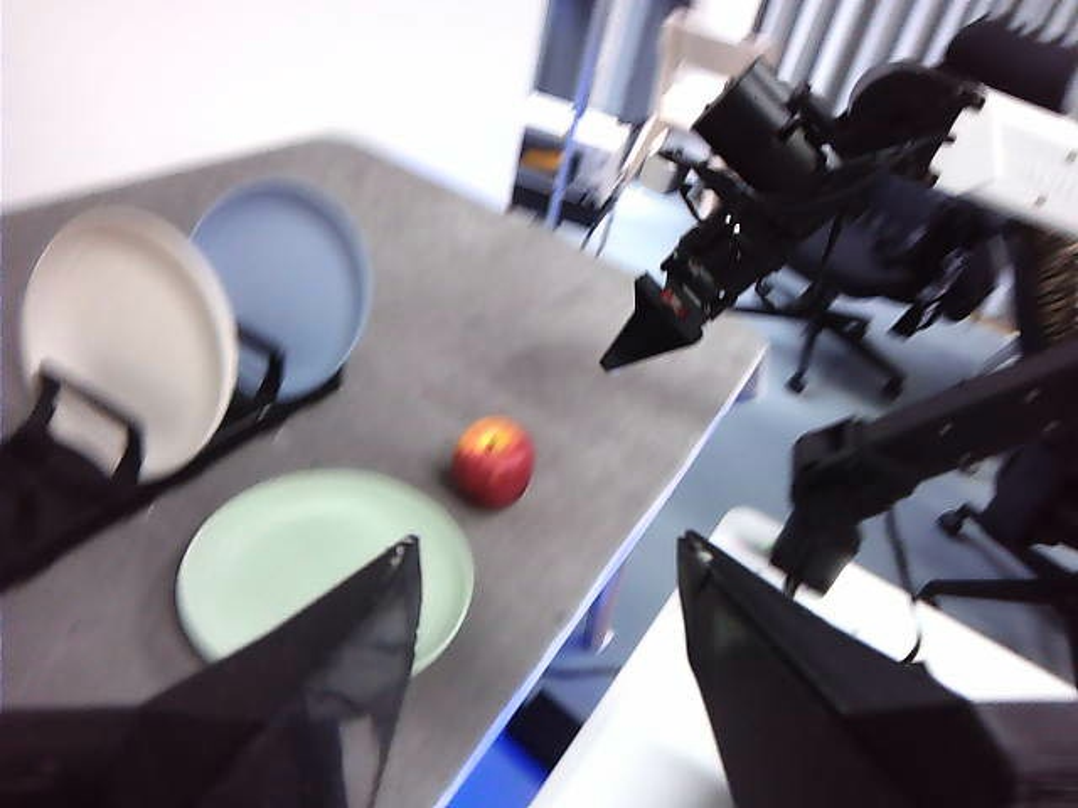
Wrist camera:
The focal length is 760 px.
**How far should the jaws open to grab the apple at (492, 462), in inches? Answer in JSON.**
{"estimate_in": 2.8}

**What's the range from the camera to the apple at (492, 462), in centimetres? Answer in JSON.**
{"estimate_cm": 64.5}

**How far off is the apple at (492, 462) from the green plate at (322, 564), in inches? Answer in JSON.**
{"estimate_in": 6.2}

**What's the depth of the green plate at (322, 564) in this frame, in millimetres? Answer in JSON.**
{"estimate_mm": 581}

